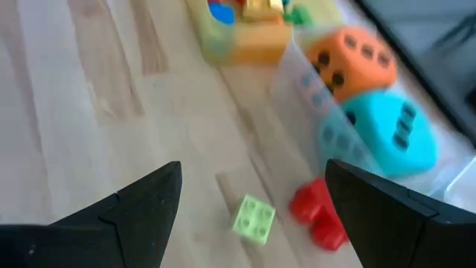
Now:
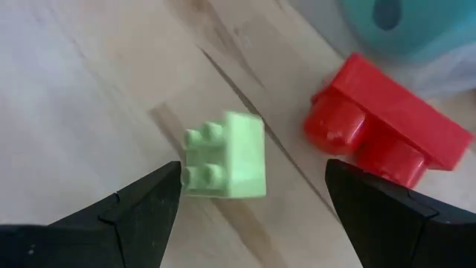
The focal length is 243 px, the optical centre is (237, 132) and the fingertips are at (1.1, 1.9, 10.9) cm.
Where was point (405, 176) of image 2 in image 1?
[333, 243]
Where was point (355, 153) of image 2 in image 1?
[313, 225]
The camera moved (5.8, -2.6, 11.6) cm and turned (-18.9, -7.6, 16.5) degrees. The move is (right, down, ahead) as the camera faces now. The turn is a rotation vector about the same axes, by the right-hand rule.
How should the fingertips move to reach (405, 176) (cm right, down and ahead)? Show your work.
In image 1: (333, 243)
Lens distortion: small
With the camera's turn undone = (333, 243) rotated by (18.9, 7.6, -16.5) degrees = (380, 126)
Disparity in y = 126 - 176 = -50 px
Pixels from centre = 126 - 132 = -6 px
Depth = (focal length * move down - pixels from centre * move ahead) / disparity = (243 * (-2.6) - (-6) * 11.6) / (-50) = (-631.8 - (-69.6)) / (-50) = -562.2 / (-50) = 11.2 cm
Right of the camera ~ 7.9 cm
Down from the camera ~ 2.0 cm
From the fingertips = (right, down, depth) - fingertips = (7.9, 2.0, 11.2) - (1.1, 1.9, 10.9) = (6.8, 0.1, 0.3) cm
Would the fingertips close on that exact spot? no
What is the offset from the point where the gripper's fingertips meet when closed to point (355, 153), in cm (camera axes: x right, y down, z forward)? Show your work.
In image 1: (313, 225)
Lens distortion: small
With the camera's turn undone = (313, 225) rotated by (18.9, 7.6, -16.5) degrees = (357, 115)
Disparity in y = 115 - 153 = -38 px
Pixels from centre = 115 - 132 = -17 px
Depth = (focal length * move down - pixels from centre * move ahead) / disparity = (243 * (-2.6) - (-17) * 11.6) / (-38) = (-631.8 - (-197.2)) / (-38) = -434.6 / (-38) = 11.4 cm
Right of the camera = (x - centre x) * depth / focal length = (355 - 237) * 11.4 / 243 = 5.5 cm
Down from the camera = (y - centre y) * depth / focal length = (153 - 132) * 11.4 / 243 = 1.0 cm
From the fingertips = (right, down, depth) - fingertips = (5.5, 1.0, 11.4) - (1.1, 1.9, 10.9) = (4.4, -0.9, 0.5) cm
Would the fingertips close on that exact spot? maybe
